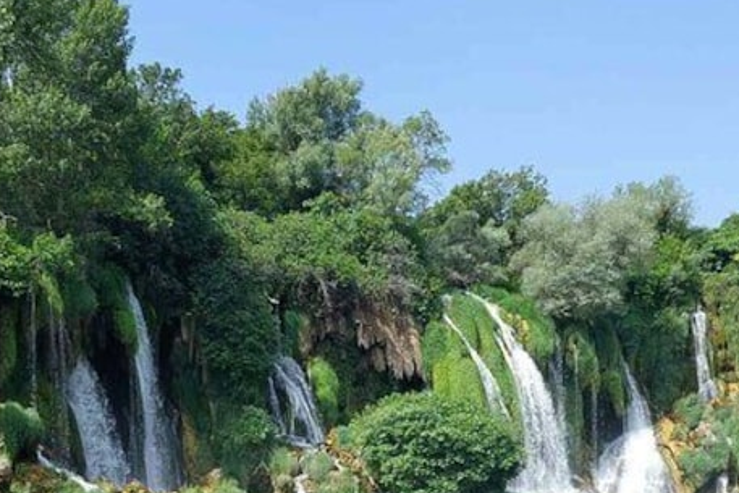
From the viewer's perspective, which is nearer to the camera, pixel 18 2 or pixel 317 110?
pixel 18 2

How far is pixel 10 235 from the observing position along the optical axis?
124ft

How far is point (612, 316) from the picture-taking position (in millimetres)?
57349

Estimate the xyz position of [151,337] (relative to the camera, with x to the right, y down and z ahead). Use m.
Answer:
(-7.59, 3.15, 45.50)

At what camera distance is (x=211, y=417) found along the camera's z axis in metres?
44.8

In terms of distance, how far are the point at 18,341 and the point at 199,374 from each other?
8.34m

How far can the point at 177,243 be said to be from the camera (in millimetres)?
47660

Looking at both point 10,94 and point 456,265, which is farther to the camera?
point 456,265

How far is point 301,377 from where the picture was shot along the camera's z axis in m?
48.6

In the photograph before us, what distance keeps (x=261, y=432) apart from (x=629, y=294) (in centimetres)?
2257

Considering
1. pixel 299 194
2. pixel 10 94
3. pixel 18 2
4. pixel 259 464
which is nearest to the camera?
pixel 18 2

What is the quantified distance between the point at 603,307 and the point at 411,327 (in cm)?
895

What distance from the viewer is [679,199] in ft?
227

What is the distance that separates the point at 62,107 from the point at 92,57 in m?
5.95

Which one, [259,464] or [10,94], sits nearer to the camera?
[10,94]

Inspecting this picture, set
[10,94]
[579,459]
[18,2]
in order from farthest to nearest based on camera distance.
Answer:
[579,459] > [10,94] > [18,2]

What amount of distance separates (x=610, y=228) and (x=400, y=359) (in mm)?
11843

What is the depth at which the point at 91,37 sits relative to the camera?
4492 cm

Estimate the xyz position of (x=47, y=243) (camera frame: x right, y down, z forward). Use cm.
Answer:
(-936, -10, 3795)

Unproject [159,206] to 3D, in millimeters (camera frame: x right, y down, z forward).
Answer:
(-7070, -1360, 44068)

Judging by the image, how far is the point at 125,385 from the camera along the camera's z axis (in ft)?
142

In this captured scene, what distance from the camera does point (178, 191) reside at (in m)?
48.9

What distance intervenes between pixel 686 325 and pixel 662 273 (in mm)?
2565
